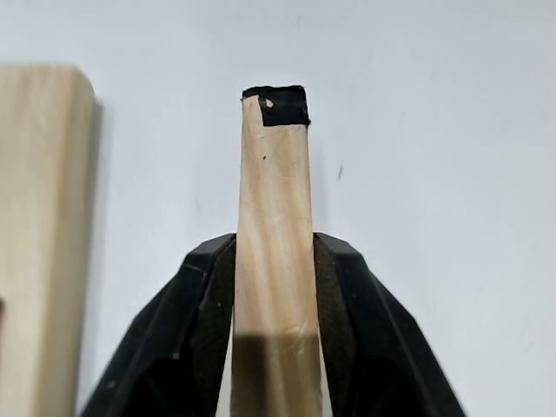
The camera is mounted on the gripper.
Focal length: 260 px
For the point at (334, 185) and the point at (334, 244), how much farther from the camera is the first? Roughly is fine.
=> approximately 47 mm
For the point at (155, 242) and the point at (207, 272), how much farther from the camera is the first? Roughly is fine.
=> approximately 46 mm
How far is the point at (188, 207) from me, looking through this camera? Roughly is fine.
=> approximately 122 mm
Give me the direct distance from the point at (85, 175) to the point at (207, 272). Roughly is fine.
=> approximately 90 mm
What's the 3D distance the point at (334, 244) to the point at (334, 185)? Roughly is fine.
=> approximately 54 mm
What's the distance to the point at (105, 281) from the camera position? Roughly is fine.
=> approximately 109 mm
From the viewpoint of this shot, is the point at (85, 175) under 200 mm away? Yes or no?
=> yes
